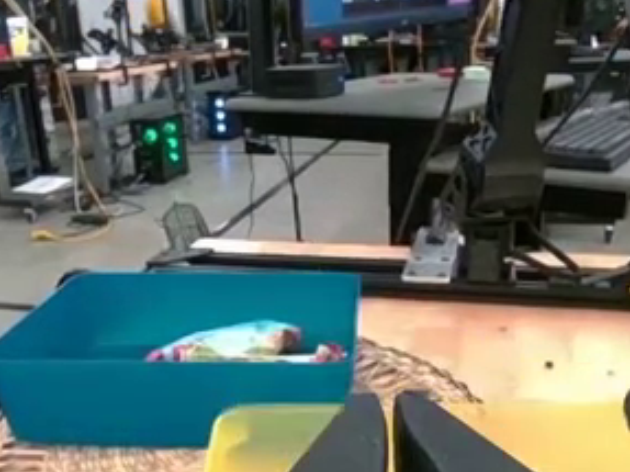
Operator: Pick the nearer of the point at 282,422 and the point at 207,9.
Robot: the point at 282,422
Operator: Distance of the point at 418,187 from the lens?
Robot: roughly 1.11 meters
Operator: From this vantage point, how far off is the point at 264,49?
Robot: roughly 1.36 meters
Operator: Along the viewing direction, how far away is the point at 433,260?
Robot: roughly 0.78 meters
